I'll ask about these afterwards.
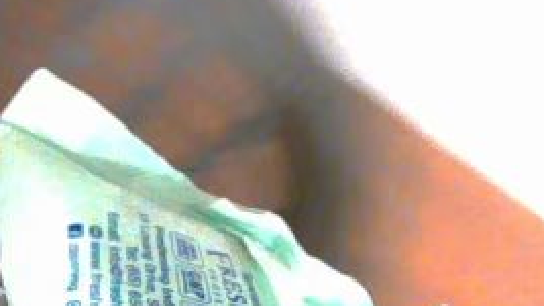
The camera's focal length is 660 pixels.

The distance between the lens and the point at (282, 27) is 598 mm.
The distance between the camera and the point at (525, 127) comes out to 610 mm.
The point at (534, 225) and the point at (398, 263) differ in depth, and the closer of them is the point at (398, 263).
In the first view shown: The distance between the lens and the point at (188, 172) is 497 mm.
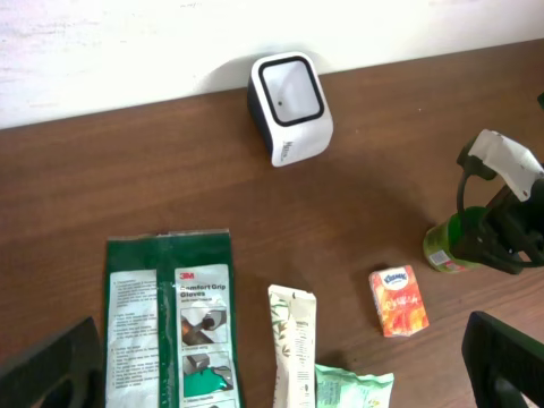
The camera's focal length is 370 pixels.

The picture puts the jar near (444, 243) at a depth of 443 mm.
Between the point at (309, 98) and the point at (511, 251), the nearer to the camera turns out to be the point at (511, 251).
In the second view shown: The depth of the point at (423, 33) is 589 mm.
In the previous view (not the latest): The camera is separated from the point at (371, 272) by 544 mm.
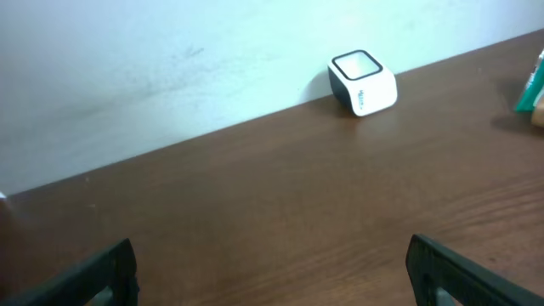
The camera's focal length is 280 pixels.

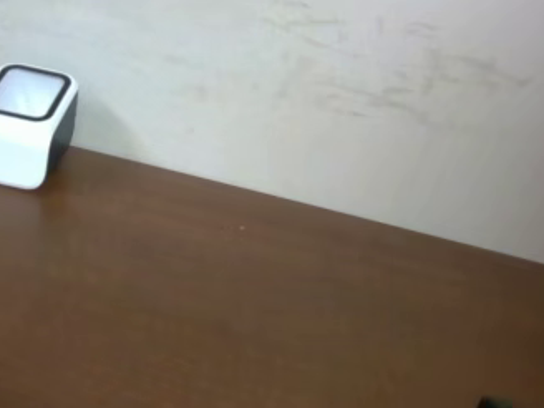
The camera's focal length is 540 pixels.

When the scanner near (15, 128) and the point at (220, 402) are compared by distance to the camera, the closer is the point at (220, 402).
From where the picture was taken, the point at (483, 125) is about 601 mm away.
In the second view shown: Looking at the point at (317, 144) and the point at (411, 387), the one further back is the point at (317, 144).
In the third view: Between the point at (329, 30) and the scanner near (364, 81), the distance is 147 mm.
